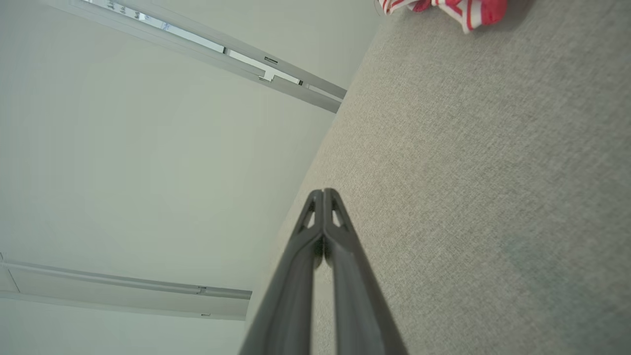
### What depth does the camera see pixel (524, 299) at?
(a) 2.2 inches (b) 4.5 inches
(b) 4.5 inches

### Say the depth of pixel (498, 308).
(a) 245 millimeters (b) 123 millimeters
(b) 123 millimeters

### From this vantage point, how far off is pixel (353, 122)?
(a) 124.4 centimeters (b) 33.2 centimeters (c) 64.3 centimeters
(b) 33.2 centimeters

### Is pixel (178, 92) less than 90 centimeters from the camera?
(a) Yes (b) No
(a) Yes

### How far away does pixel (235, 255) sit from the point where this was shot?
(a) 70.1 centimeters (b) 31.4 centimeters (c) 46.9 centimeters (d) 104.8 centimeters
(d) 104.8 centimeters

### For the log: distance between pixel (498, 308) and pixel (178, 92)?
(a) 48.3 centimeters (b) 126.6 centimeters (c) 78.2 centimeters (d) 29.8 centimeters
(c) 78.2 centimeters

